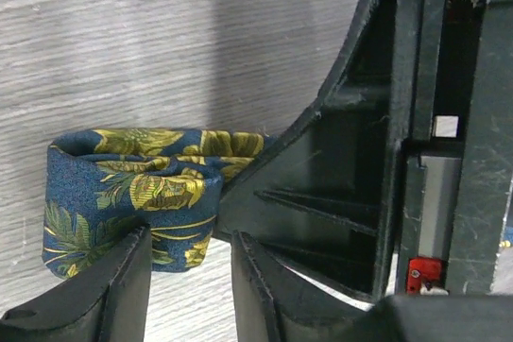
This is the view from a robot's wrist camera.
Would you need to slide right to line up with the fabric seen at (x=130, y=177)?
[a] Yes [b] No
b
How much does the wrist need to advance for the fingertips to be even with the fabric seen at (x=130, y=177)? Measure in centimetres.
1.0 centimetres
